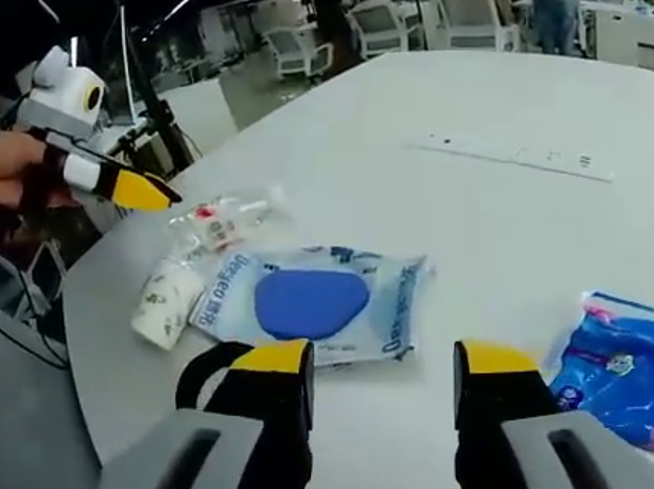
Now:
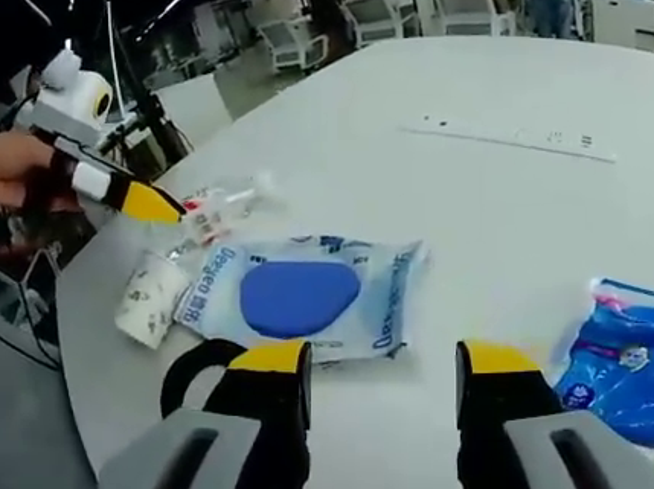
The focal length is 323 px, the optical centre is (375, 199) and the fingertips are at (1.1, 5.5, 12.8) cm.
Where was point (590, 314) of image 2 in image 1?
[580, 323]
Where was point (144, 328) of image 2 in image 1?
[160, 330]
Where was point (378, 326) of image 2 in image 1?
[387, 331]
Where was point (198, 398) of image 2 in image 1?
[205, 398]
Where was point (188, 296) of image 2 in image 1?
[203, 300]
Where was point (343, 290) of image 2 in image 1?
[353, 298]
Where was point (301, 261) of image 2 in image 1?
[312, 270]
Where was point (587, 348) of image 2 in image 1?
[577, 354]
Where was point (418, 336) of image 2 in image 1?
[423, 340]
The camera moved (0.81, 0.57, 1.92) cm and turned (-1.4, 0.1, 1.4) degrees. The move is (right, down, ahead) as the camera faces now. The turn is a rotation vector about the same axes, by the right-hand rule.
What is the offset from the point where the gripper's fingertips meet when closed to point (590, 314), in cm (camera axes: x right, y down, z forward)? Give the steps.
Match in image 1: (580, 323)
Lens distortion: too large to triangulate
Depth by eye ≈ 14.1 cm
Right of the camera ≈ 11.9 cm
Down from the camera ≈ 6.4 cm
From the fingertips = (right, down, depth) − fingertips = (11.9, 6.4, 14.1) − (1.1, 5.5, 12.8) = (10.8, 0.9, 1.3) cm
Between the fingers? no
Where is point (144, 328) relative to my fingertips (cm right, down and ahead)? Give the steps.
Match in image 1: (160, 330)
Lens distortion: too large to triangulate
Depth by eye ≈ 20.9 cm
Right of the camera ≈ -20.1 cm
Down from the camera ≈ 11.2 cm
From the fingertips = (right, down, depth) − fingertips = (-20.1, 11.2, 20.9) − (1.1, 5.5, 12.8) = (-21.2, 5.7, 8.1) cm
Between the fingers? no
